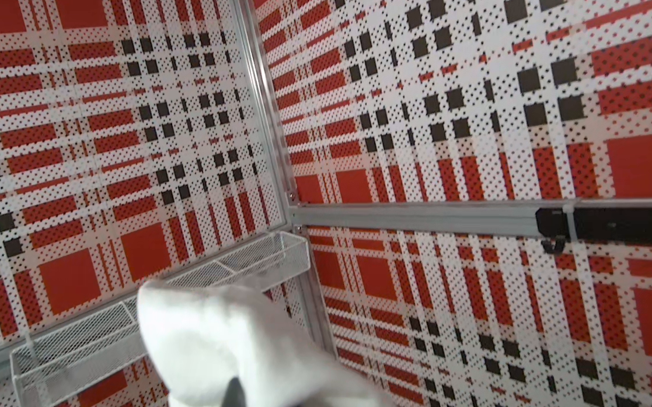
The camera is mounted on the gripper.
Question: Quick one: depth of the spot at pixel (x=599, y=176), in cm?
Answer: 42.2 cm

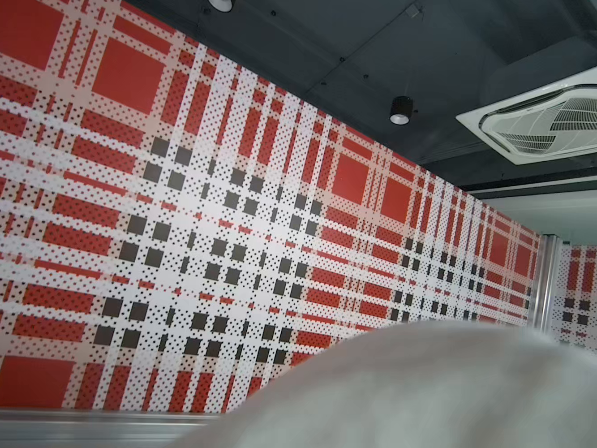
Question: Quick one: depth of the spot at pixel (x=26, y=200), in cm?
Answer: 33.9 cm

